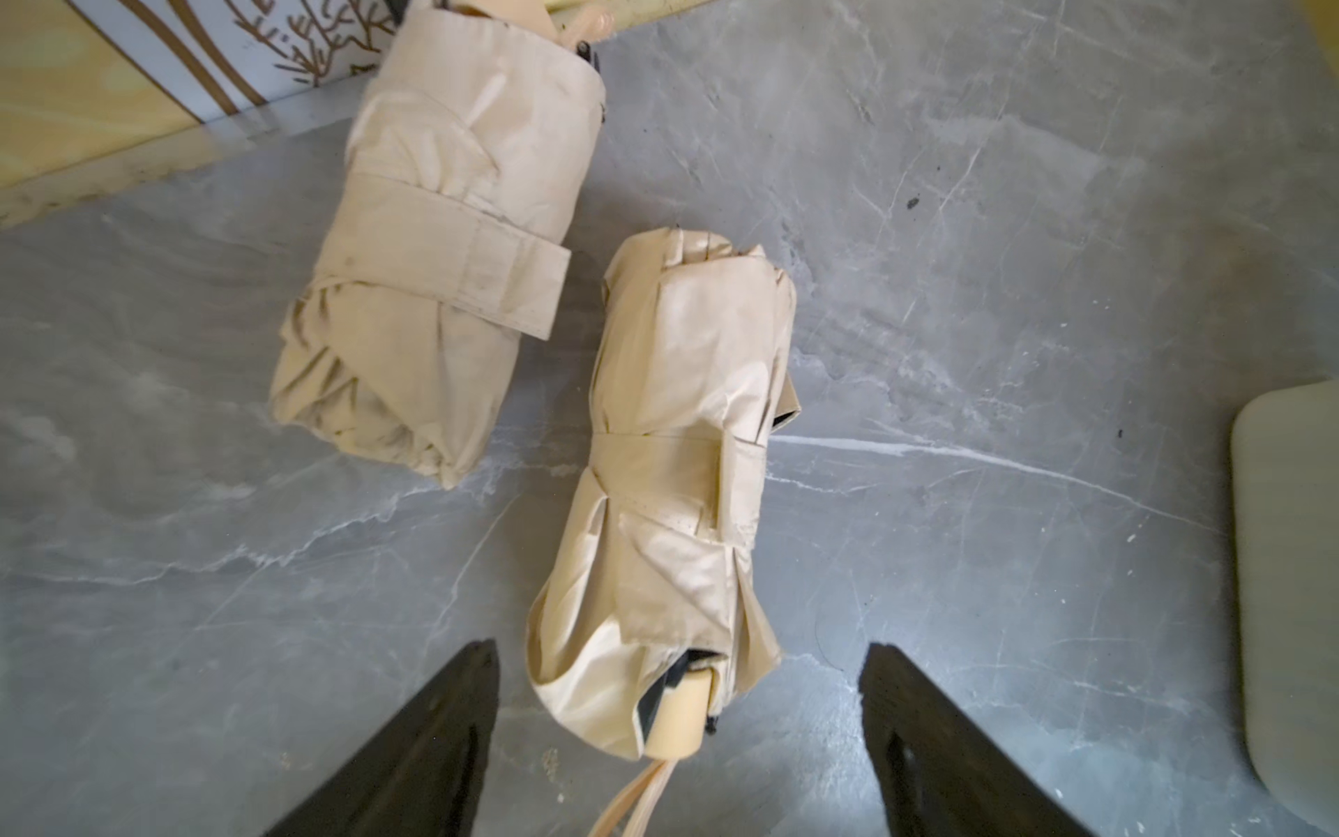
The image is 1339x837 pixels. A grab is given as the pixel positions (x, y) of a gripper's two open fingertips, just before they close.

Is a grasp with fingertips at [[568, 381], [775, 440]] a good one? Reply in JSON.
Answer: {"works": true}

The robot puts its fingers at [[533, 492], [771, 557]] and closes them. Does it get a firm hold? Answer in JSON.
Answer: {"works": true}

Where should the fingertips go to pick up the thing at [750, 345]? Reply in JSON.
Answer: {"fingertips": [[552, 455], [772, 504]]}

